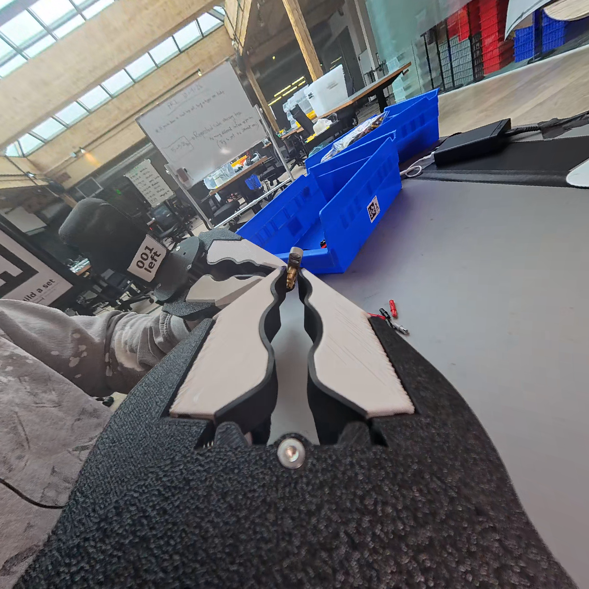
what is the distance from camera to the spot at pixel [182, 98] minus the distance to the spot at pixel [555, 445]
No need to be exact. Tell me briefly. -> Looks like 1.8 m.
Work out how far the spot at pixel [18, 178] is from the camera's viewpoint. No need to be exact. Tell me briefly. -> About 4.9 m.
Estimate the true distance between the spot at pixel [18, 178] and the spot at pixel [182, 98]. No need to be exact. Tell me briefly. -> Looks like 5.4 m.
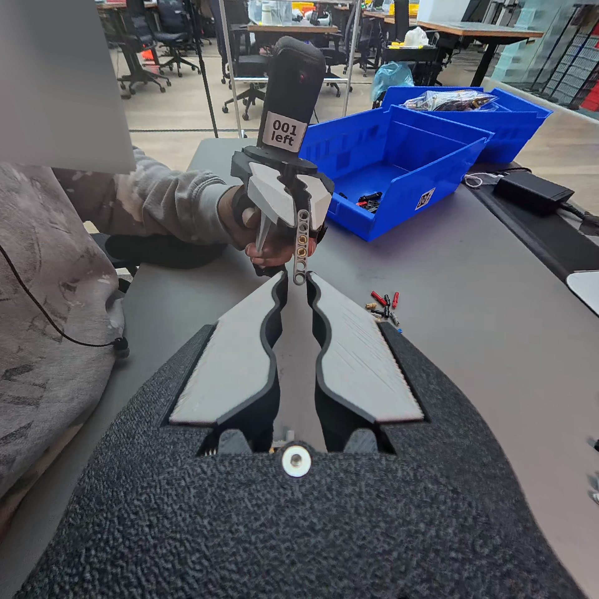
Work out how far the spot at pixel [373, 65] is from the camera's viewpoint. No need to be exact. Tell me briefly. -> About 4.4 m.
Estimate the true distance between the spot at pixel [454, 63] and the spot at pixel [373, 65]. No need to be exact. Tell me briefly. -> Looks like 1.4 m.
